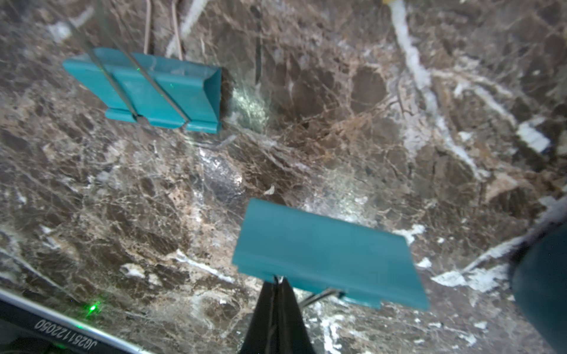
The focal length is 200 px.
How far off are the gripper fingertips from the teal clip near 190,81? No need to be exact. around 9 cm
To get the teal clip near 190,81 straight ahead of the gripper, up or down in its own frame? up
